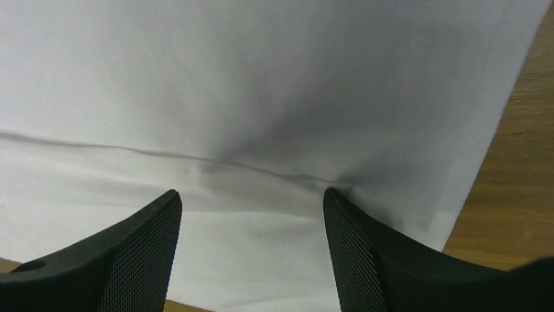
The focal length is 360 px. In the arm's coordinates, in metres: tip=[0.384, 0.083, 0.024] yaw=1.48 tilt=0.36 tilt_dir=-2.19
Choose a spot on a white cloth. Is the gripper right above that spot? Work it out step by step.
White cloth: at (245, 69)
Where the gripper would land: (259, 179)
Gap right in the image ~ -0.004 m
Gap up in the image ~ 0.053 m
Image right, in the arm's axes = (cos(yaw), sin(yaw)) = (cos(1.48), sin(1.48)) = (0.091, 0.996)
Image up, in the arm's axes = (-sin(yaw), cos(yaw)) = (-0.996, 0.091)
Move = gap right * image right + gap up * image up = -0.004 * (0.091, 0.996) + 0.053 * (-0.996, 0.091) = (-0.053, 0.001) m
New position = tip + move = (0.384, 0.083) + (-0.053, 0.001) = (0.331, 0.084) m
Length of the move = sqrt((-0.053)**2 + 0.001**2) = 0.053 m
Lined up (within 0.02 m)? 0.053 >= 0.02, so no
